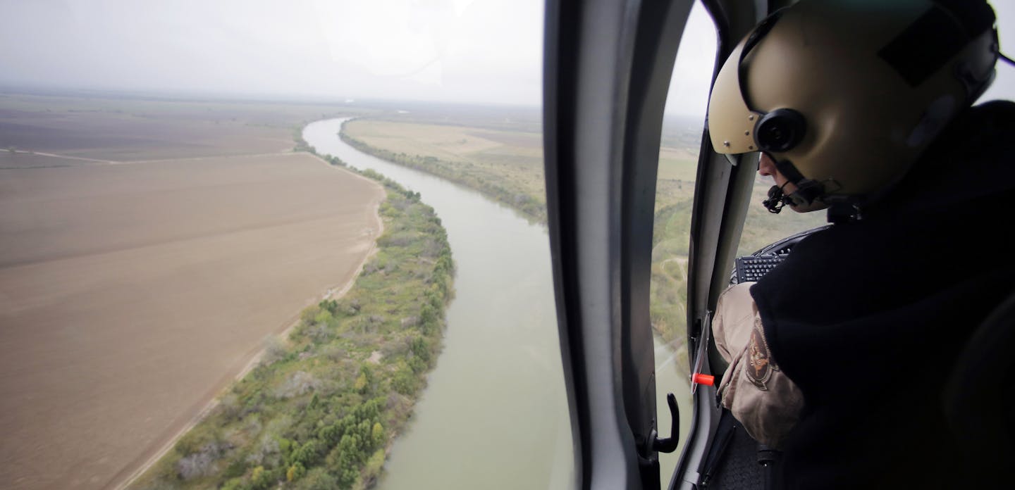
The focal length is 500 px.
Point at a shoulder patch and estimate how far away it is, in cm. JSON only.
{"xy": [759, 359], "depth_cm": 83.1}
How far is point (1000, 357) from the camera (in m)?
0.595
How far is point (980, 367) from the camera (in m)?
0.605
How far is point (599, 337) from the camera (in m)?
1.168
